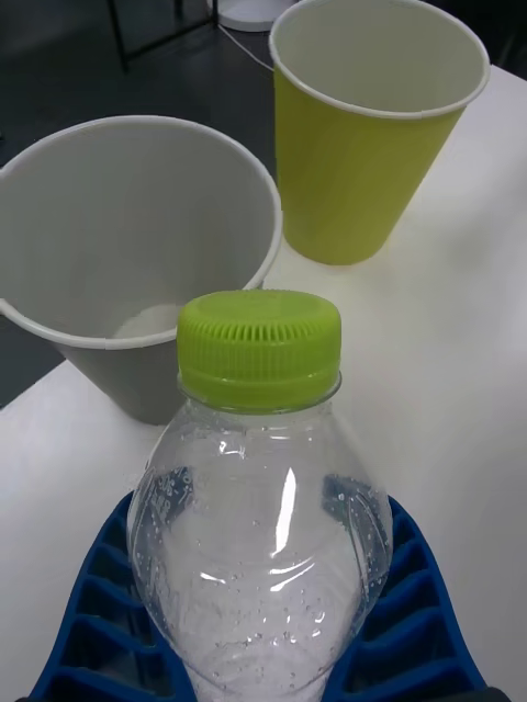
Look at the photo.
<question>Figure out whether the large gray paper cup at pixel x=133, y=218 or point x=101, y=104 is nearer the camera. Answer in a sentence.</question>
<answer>Between point x=101, y=104 and the large gray paper cup at pixel x=133, y=218, the lens is nearest to the large gray paper cup at pixel x=133, y=218.</answer>
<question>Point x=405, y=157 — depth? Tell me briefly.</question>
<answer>The camera's distance to point x=405, y=157 comes out to 40.9 centimeters.</answer>
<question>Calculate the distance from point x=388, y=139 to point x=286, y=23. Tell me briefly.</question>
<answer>The Euclidean distance from point x=388, y=139 to point x=286, y=23 measures 17.0 centimeters.</answer>
